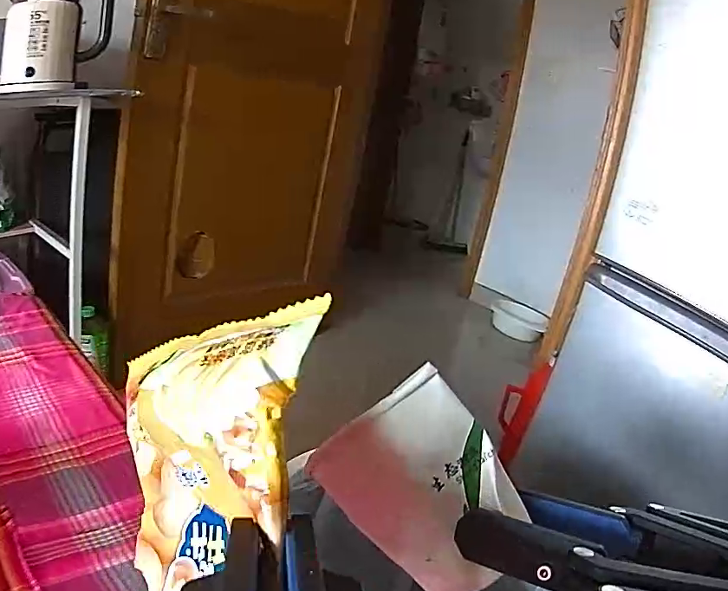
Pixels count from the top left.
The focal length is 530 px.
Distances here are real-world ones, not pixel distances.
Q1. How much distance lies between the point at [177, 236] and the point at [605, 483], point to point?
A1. Approximately 104.1 centimetres

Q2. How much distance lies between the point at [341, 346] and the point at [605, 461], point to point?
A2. Approximately 118.1 centimetres

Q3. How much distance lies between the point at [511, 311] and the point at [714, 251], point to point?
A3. Approximately 186.5 centimetres

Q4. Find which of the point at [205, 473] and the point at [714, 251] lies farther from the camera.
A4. The point at [714, 251]

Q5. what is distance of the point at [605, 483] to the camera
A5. Approximately 68.9 centimetres

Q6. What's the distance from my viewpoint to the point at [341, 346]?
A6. Approximately 178.8 centimetres

